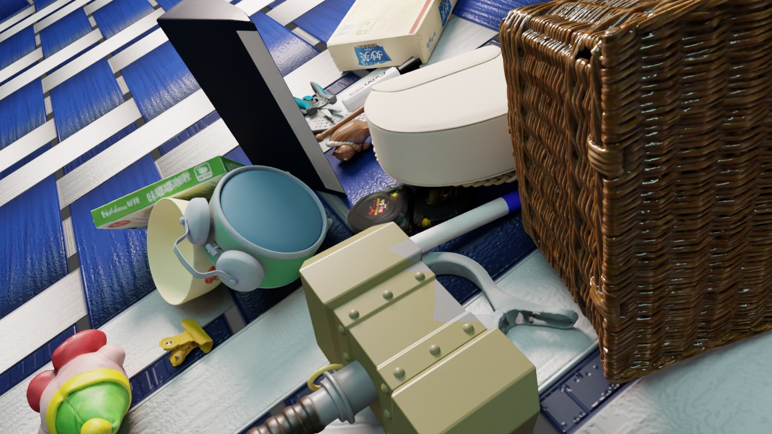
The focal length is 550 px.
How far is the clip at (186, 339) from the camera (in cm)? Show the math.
Opposite edges: (169, 360), (203, 329)
True span across the line of sight ≈ 4.8 cm
Span in the image = √((203 - 169)² + (360 - 329)²) = 46 px
Distance from the camera = focal length · true span / span in the image = 550 · 4.8 / 46 = 57.4 cm
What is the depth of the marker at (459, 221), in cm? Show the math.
Opposite edges: (416, 245), (520, 198)
True span across the line of sight ≈ 11.1 cm
Span in the image = √((520 - 416)² + (245 - 198)²) = 114 px
Distance from the camera = focal length · true span / span in the image = 550 · 11.1 / 114 = 53.6 cm
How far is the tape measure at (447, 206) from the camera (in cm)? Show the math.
Opposite edges: (413, 202), (475, 202)
True span across the line of sight ≈ 6.4 cm
Span in the image = 475 - 413 = 62 px
Distance from the camera = focal length · true span / span in the image = 550 · 6.4 / 62 = 56.8 cm
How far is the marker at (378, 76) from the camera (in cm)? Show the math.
Opposite edges: (344, 107), (417, 58)
True span across the line of sight ≈ 12.5 cm
Span in the image = √((417 - 344)² + (107 - 58)²) = 88 px
Distance from the camera = focal length · true span / span in the image = 550 · 12.5 / 88 = 78.1 cm
